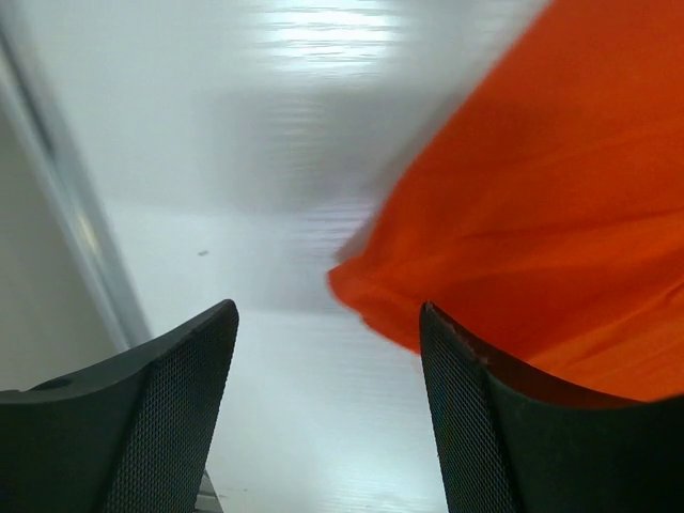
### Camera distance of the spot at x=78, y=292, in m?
0.22 m

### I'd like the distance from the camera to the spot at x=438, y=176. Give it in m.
0.16 m

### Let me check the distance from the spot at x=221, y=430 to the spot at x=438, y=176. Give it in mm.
208 mm

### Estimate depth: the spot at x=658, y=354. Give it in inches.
7 in

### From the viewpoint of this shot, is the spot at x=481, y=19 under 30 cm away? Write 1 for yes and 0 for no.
1

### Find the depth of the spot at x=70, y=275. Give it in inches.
9 in

